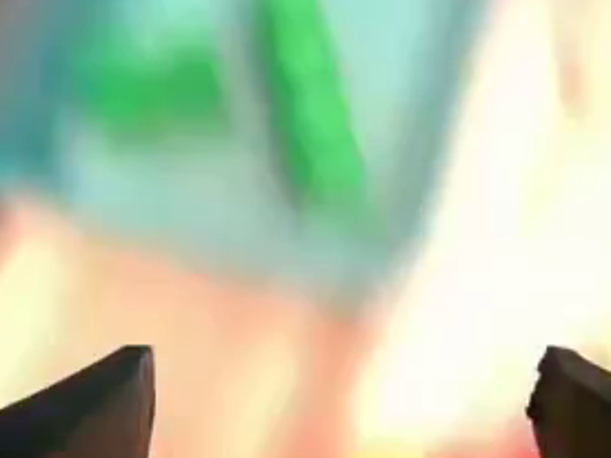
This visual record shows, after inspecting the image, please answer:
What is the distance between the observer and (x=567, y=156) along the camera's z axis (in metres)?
0.319

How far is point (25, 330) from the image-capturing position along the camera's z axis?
30.8 centimetres

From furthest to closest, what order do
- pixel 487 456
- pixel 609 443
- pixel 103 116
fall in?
pixel 103 116, pixel 487 456, pixel 609 443

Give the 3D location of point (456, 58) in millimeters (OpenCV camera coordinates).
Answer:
(69, -78, 335)

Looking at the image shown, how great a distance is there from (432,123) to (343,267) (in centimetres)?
7.7

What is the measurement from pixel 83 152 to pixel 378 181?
135 millimetres

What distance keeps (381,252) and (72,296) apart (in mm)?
136

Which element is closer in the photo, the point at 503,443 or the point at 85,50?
the point at 503,443

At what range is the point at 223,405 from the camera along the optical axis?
0.294m

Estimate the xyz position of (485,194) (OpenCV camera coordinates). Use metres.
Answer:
(0.078, -0.015, 0.316)

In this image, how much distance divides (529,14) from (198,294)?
200mm

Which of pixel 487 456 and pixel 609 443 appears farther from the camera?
pixel 487 456

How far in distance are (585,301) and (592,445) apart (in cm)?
22.5

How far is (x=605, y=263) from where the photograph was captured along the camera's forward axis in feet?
0.999

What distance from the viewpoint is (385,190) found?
31.8cm

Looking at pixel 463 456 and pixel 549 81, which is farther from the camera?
pixel 549 81

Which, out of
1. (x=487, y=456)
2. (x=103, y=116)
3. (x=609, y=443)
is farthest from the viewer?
(x=103, y=116)

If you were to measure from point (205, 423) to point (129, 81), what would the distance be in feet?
0.527

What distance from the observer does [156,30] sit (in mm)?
348

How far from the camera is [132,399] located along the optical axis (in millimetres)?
89

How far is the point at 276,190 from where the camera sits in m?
0.320

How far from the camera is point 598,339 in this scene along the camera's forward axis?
0.968ft

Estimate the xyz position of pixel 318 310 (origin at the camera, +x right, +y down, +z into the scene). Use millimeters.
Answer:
(5, 34, 304)
